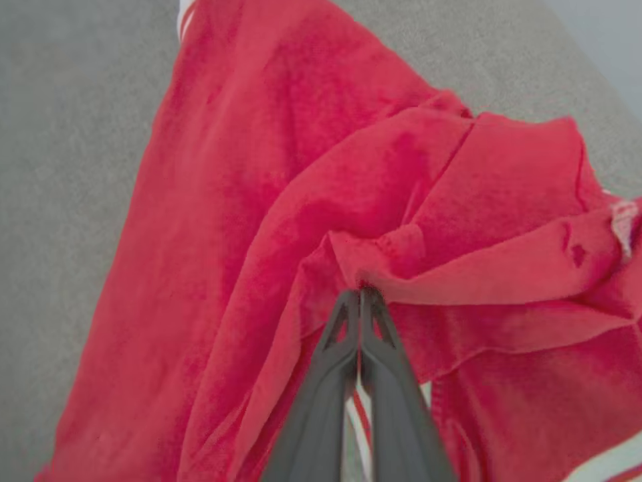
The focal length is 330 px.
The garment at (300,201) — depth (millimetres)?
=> About 137 millimetres.
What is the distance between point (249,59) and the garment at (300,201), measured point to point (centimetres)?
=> About 7.9 centimetres.
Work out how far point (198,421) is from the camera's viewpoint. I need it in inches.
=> About 5.4 inches.
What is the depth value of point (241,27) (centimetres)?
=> About 16.7 centimetres.
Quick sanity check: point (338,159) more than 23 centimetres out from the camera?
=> No.
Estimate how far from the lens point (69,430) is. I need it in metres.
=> About 0.167 metres.
